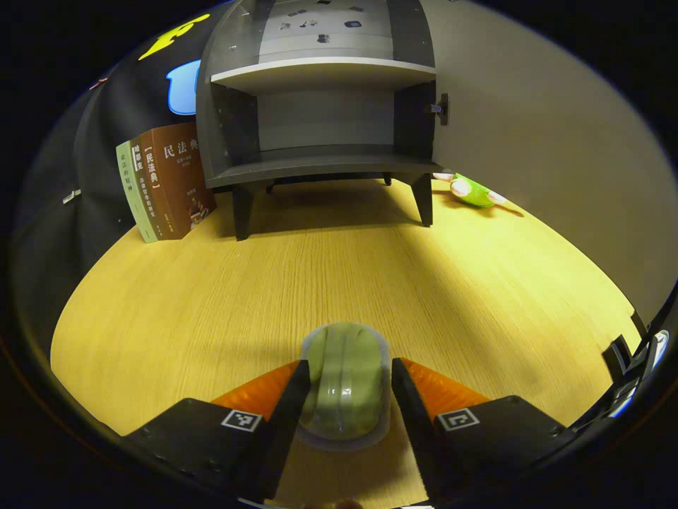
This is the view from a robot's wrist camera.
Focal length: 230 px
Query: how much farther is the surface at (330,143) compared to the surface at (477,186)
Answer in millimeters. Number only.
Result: 117
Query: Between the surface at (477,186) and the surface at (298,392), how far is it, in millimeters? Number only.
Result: 516
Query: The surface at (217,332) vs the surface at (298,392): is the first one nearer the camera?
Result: No
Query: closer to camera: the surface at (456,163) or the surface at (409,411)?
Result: surface at (409,411)
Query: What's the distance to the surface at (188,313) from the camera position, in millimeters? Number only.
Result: 234
